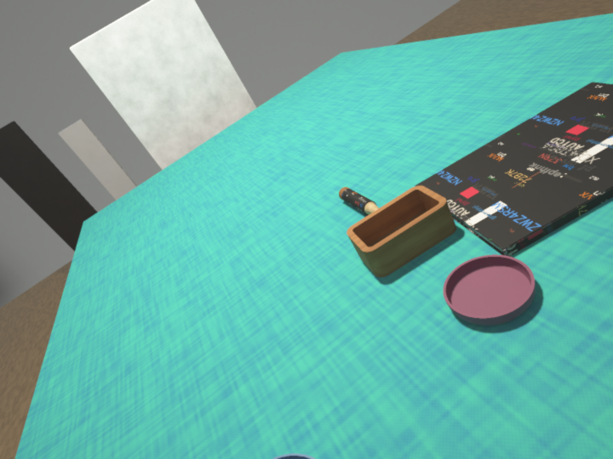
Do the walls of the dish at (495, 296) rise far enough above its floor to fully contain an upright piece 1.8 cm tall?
No
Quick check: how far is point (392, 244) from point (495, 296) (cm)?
9.9
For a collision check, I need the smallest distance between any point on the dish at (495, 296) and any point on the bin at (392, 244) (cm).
5.1
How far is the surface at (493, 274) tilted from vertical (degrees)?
90
